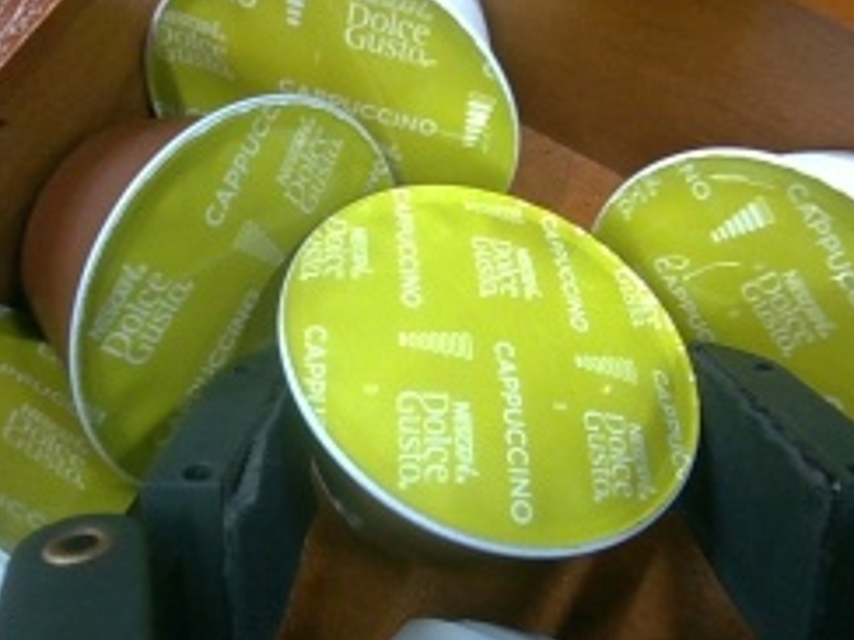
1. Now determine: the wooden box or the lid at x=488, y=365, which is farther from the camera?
That's the wooden box.
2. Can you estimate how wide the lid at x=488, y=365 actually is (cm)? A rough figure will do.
My estimate is 5 cm.
